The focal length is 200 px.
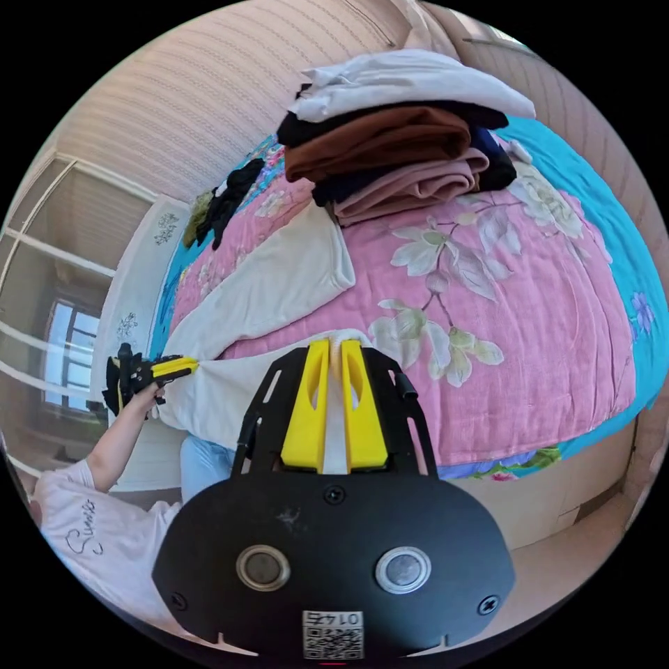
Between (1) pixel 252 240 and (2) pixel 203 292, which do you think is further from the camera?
(2) pixel 203 292

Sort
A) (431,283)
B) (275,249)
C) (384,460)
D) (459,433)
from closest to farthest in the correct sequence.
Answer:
(384,460) → (459,433) → (431,283) → (275,249)

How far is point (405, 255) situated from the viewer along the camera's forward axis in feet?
0.793

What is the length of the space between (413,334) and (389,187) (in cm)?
20.5

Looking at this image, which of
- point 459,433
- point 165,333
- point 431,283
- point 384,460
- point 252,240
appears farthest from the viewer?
point 165,333

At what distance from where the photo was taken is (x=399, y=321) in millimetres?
234

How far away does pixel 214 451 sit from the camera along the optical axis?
535 mm

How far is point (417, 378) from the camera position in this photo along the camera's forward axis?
0.206 metres

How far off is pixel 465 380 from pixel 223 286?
1.983 ft

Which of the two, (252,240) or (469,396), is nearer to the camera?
(469,396)

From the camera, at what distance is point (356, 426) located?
0.069 m

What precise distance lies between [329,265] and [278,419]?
0.262m

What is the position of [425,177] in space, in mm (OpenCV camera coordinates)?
(114, -209, 181)

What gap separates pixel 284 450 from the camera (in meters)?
0.060

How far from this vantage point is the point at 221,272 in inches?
22.12

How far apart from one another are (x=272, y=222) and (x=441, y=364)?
0.506 m

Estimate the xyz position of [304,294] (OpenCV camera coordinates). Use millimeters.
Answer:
(-50, -75, 302)

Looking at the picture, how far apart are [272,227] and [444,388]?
0.509m

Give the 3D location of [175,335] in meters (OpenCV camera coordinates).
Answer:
(-0.591, -0.022, 0.578)

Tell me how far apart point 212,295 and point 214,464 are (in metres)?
0.544

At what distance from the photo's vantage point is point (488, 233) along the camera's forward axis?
187 millimetres

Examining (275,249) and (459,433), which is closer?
(459,433)

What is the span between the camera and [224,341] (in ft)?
1.318
